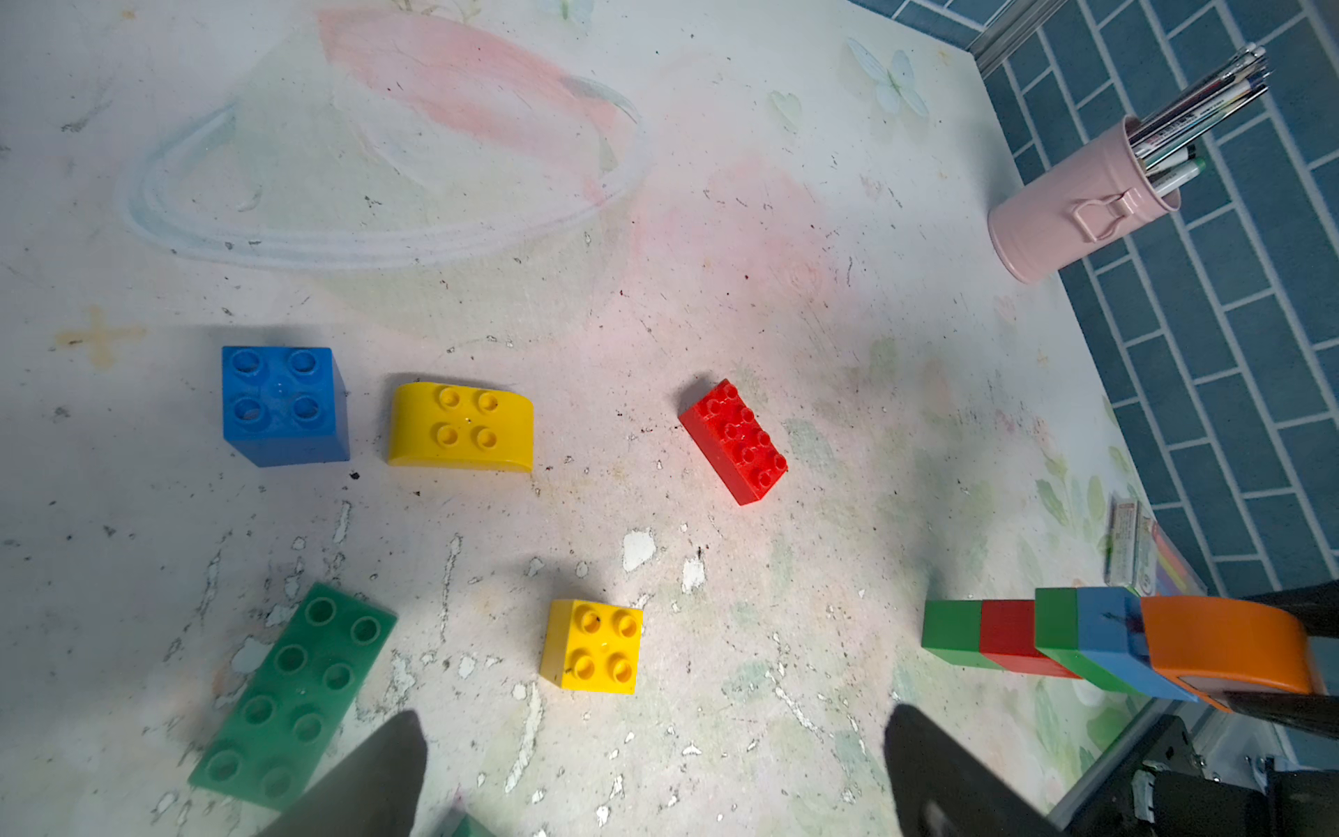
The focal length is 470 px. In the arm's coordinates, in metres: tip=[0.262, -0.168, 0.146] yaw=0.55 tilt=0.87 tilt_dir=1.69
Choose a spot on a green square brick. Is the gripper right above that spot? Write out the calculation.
Green square brick: pixel (1057, 600)
Spot straight below the gripper: (520, 655)
Offset right in the image ≈ 0.266 m
Offset up in the image ≈ 0.020 m
Image right, in the arm's axes = (cos(yaw), sin(yaw)) = (cos(0.55), sin(0.55)) = (0.853, 0.523)
Image up, in the arm's axes = (-sin(yaw), cos(yaw)) = (-0.523, 0.853)
Move = offset right · image right + offset up · image up = 0.266 · (0.853, 0.523) + 0.020 · (-0.523, 0.853) = (0.216, 0.156) m
Goal = tip + move = (0.262, -0.168) + (0.216, 0.156) = (0.478, -0.012) m
Distance to move = √(0.216² + 0.156²) = 0.266 m
Lined up (within 0.02 m)? 0.266 ≥ 0.02, so no
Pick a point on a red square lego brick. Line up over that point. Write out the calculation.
Red square lego brick: pixel (718, 420)
Spot straight below the gripper: (520, 655)
Offset right in the image ≈ 0.098 m
Offset up in the image ≈ 0.112 m
Image right, in the arm's axes = (cos(yaw), sin(yaw)) = (cos(0.55), sin(0.55)) = (0.853, 0.523)
Image up, in the arm's axes = (-sin(yaw), cos(yaw)) = (-0.523, 0.853)
Move = offset right · image right + offset up · image up = 0.098 · (0.853, 0.523) + 0.112 · (-0.523, 0.853) = (0.025, 0.147) m
Goal = tip + move = (0.262, -0.168) + (0.025, 0.147) = (0.287, -0.021) m
Distance to move = √(0.025² + 0.147²) = 0.149 m
Lined up already (within 0.02 m)? 0.149 ≥ 0.02, so no
